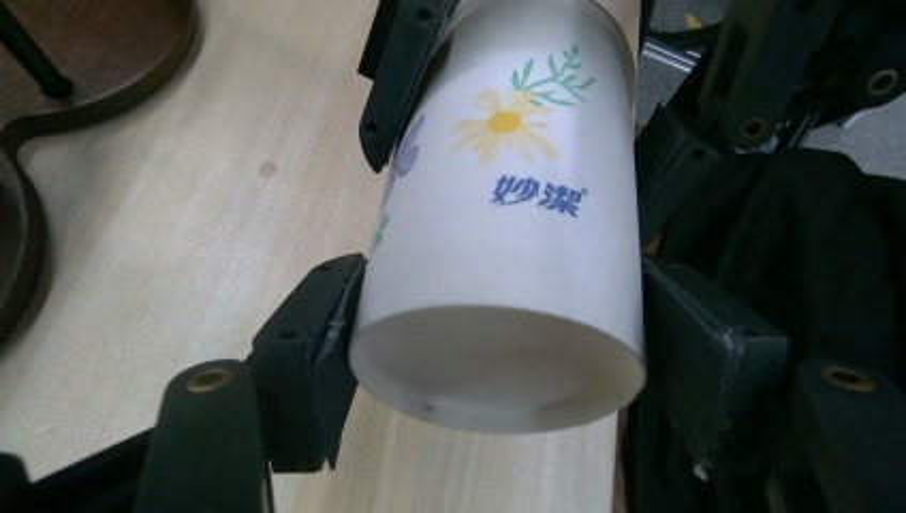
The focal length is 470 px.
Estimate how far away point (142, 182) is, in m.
0.15
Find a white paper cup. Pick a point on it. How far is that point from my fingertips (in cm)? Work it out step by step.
Where the fingertips would meet: at (493, 287), depth ≈ 11.4 cm
White paper cup: at (494, 349), depth ≈ 7.4 cm
Forward = object depth − fingertip depth = 7.4 − 11.4 = -4.0 cm
Right of the fingertips ≈ -0.3 cm
Down from the fingertips ≈ 0.7 cm
Distance = √(forward² + right² + down²) = √((-4.0)² + (-0.3)² + 0.7²) = 4.1 cm
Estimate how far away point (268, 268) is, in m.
0.16
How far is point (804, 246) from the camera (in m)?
0.26
